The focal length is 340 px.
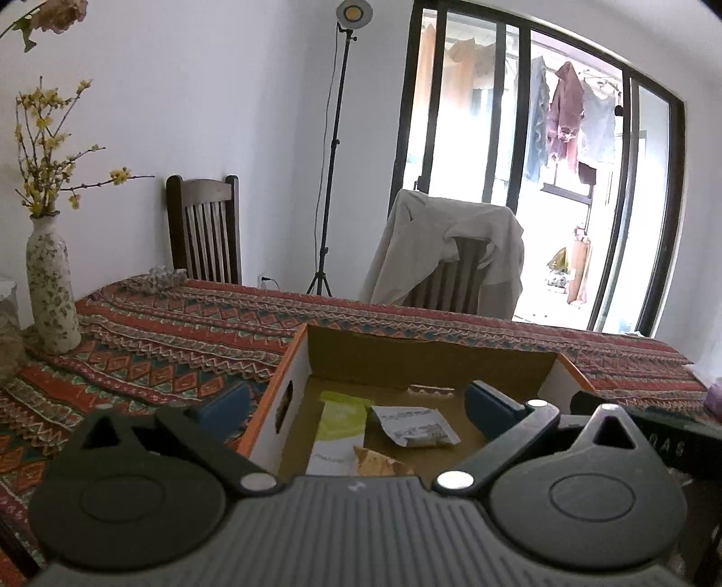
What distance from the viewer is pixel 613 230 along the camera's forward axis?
1888mm

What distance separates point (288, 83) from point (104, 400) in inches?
66.42

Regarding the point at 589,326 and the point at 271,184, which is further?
the point at 589,326

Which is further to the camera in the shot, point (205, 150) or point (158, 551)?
point (205, 150)

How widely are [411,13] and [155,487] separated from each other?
2369 millimetres

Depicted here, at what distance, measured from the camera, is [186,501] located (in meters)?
0.048

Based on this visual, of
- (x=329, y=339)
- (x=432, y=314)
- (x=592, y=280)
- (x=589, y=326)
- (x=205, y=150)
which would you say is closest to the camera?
(x=329, y=339)

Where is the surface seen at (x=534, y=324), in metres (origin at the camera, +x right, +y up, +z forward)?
(0.386, -0.052, 0.671)

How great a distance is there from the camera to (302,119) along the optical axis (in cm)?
172.1

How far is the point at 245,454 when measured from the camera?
0.188m

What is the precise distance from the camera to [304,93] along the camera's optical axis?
166.6 cm

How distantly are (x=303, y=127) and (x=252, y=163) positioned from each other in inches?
25.12

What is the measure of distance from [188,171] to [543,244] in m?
3.620

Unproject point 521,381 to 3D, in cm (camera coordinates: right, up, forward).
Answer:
(21.3, -10.6, 39.6)

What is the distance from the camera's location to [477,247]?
1159 millimetres

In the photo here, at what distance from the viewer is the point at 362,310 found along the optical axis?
0.642 metres

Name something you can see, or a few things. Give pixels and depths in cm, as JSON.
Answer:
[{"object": "cardboard box", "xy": [428, 361], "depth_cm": 39.4}, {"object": "patterned worktop", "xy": [158, 352], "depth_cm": 40.0}, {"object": "brown packet", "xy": [379, 461], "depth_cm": 24.7}]

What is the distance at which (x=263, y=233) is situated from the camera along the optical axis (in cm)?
156.2
